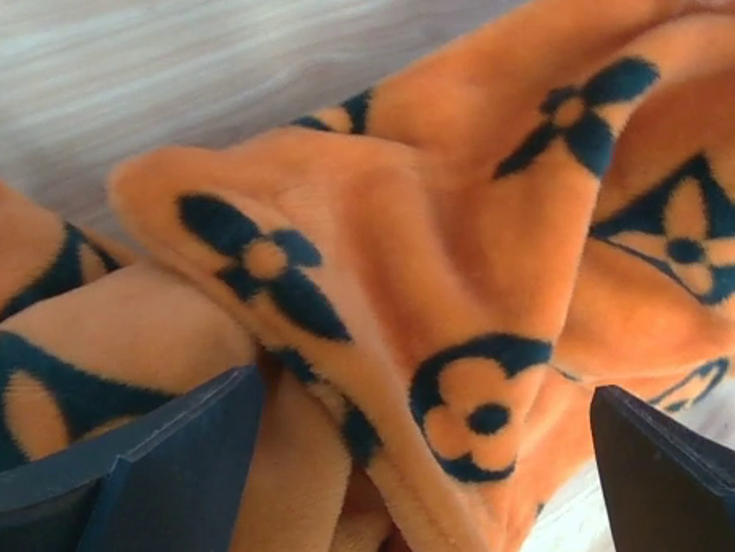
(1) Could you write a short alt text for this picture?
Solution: A crumpled, fuzzy orange cloth with dark floral motifs lies on a pale surface between two dark gripper fingers.
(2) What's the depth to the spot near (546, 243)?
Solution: 190 millimetres.
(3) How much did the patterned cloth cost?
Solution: I can't tell what the cloth cost from a photo.
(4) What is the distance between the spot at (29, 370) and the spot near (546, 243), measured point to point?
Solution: 140 millimetres.
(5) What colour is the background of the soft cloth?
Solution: Orange
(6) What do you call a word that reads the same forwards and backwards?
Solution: A palindrome
